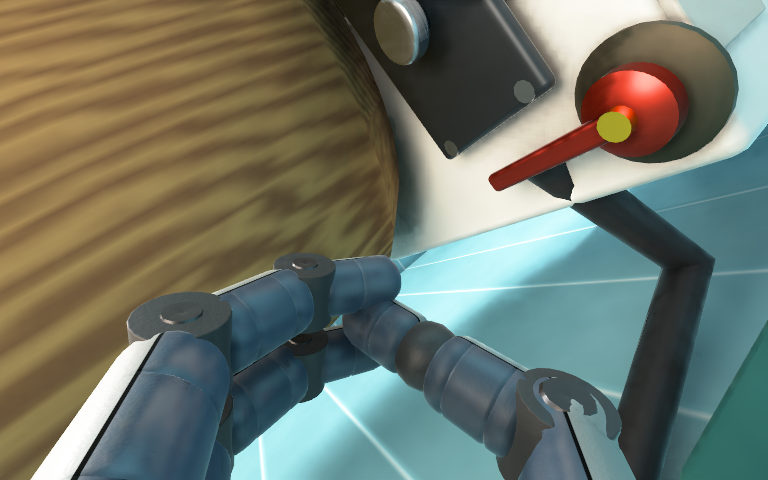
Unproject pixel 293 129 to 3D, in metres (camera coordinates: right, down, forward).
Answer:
(-0.080, -0.098, 0.340)

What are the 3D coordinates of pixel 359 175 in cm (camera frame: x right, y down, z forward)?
(-2.6, -6.7, 40.1)

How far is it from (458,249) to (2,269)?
4.682 ft

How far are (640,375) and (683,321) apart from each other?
0.204 feet

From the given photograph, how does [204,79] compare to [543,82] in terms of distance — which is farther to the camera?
[204,79]

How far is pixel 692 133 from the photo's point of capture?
228 mm

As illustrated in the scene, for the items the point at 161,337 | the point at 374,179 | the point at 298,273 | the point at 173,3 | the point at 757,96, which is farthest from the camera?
the point at 374,179

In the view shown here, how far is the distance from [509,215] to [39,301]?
401 mm

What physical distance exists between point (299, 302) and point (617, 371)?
494 millimetres

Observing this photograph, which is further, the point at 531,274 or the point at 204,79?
the point at 531,274

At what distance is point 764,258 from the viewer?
0.463 meters

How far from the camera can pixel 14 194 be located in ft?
0.776

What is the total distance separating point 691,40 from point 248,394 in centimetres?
26.9

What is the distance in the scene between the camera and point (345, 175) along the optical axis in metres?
0.388

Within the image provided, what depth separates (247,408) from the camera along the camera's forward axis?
0.086 metres

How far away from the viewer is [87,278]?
0.857 ft

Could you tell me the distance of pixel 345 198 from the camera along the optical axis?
0.395 metres

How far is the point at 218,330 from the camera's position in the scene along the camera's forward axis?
69mm

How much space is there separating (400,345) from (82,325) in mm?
271

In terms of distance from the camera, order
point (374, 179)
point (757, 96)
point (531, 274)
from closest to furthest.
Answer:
point (757, 96)
point (374, 179)
point (531, 274)

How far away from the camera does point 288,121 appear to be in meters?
0.336

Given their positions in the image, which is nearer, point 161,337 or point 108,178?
point 161,337

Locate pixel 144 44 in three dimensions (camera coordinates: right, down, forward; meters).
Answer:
(-0.173, -0.141, 0.277)
